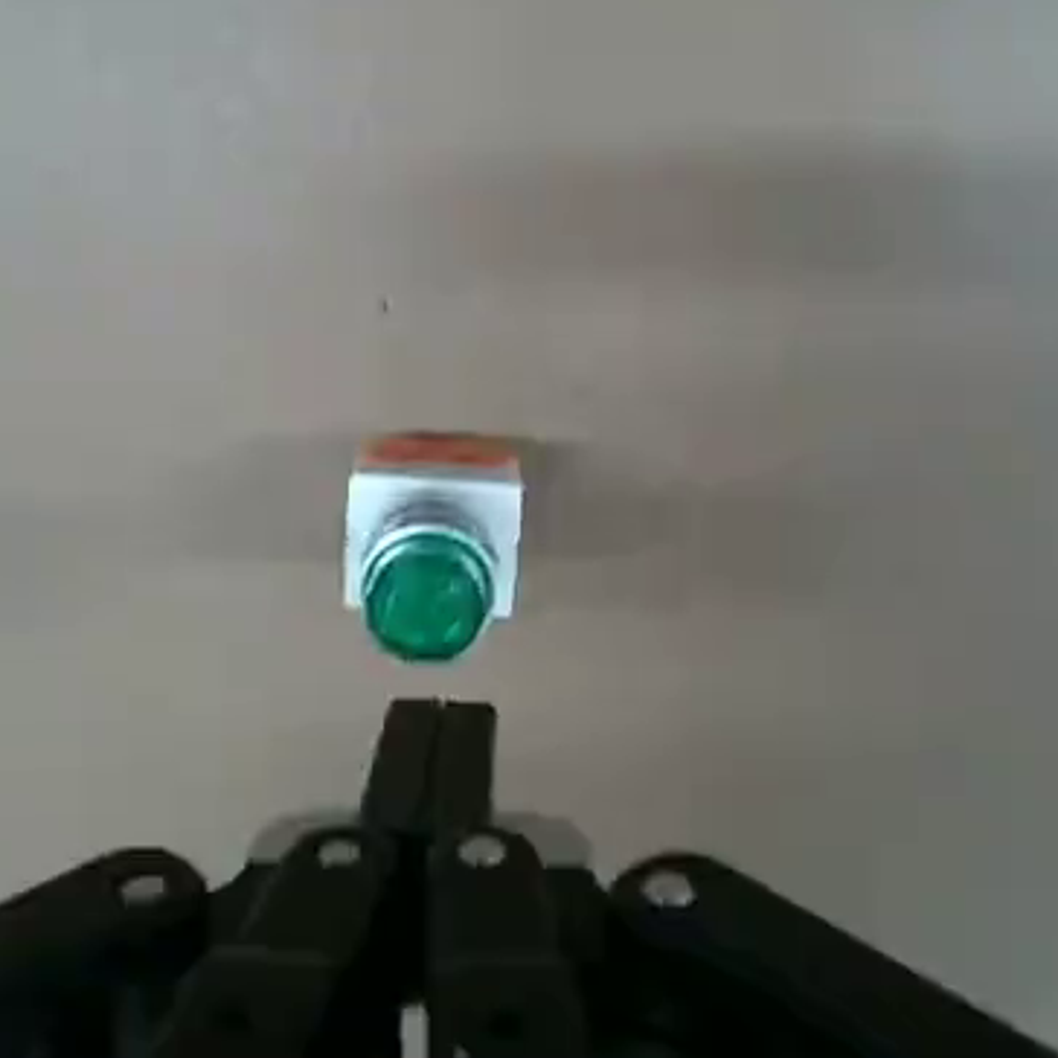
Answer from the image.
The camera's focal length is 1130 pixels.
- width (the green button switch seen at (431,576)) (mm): 24
